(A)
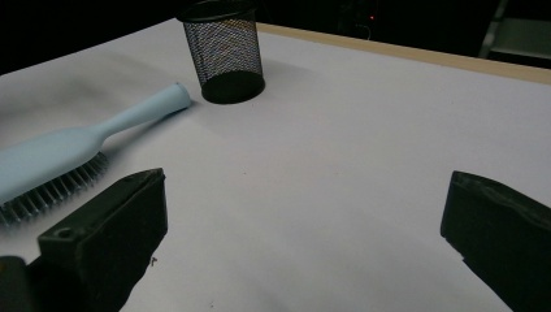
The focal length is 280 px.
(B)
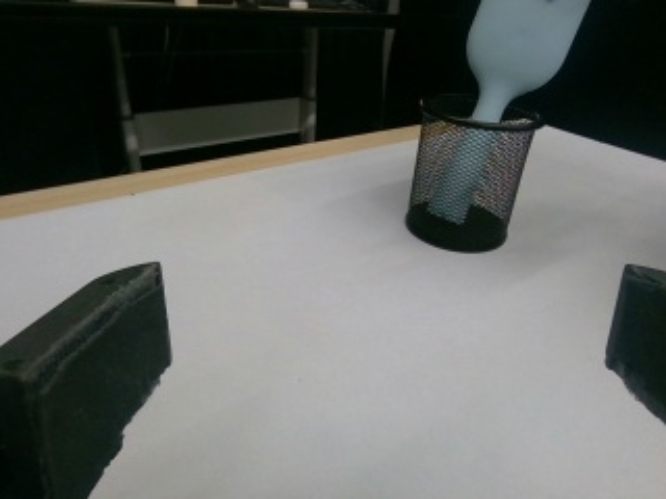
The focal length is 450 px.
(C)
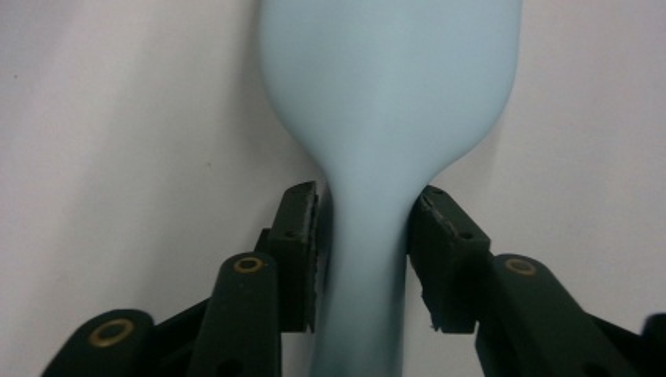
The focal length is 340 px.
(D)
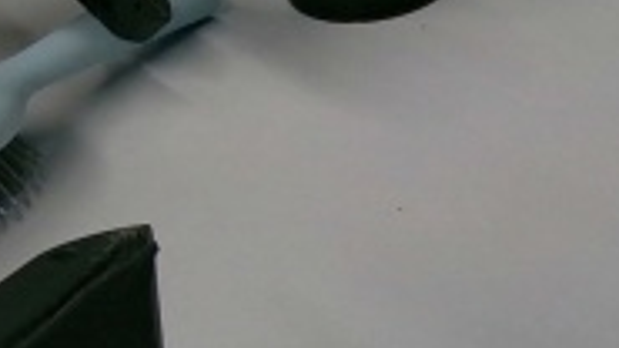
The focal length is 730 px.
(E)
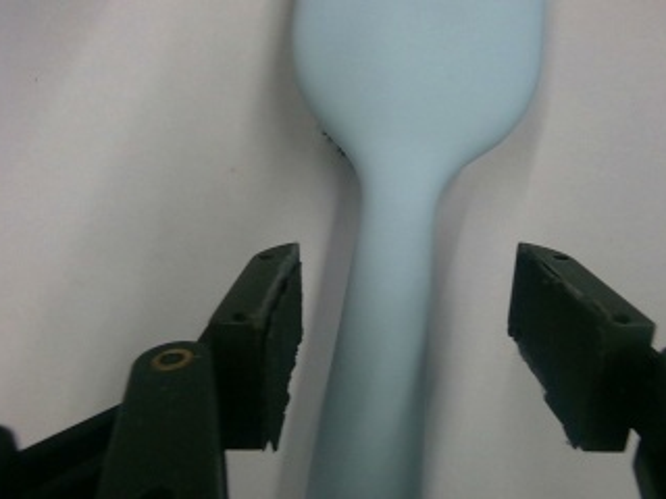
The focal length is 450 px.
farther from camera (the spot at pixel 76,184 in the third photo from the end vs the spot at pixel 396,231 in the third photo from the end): The spot at pixel 76,184 in the third photo from the end
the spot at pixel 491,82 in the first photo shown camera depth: 0.31 metres
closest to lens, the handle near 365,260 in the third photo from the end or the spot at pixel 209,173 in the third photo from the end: The handle near 365,260 in the third photo from the end
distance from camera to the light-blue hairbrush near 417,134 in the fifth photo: 0.12 metres
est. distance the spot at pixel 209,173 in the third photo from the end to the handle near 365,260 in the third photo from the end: 0.07 metres
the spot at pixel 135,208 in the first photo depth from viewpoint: 0.07 metres
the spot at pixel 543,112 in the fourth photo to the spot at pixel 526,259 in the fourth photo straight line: 0.07 metres
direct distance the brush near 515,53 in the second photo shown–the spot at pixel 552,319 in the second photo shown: 0.18 metres
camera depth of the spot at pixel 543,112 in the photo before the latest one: 0.25 metres
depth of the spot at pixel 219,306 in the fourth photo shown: 0.22 metres
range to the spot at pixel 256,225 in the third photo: 0.12 metres
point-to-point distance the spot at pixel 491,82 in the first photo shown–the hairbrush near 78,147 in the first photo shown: 0.43 metres
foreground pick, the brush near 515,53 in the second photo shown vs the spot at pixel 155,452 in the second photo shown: The spot at pixel 155,452 in the second photo shown
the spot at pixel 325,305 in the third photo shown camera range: 0.09 metres
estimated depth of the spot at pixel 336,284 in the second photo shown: 0.30 metres
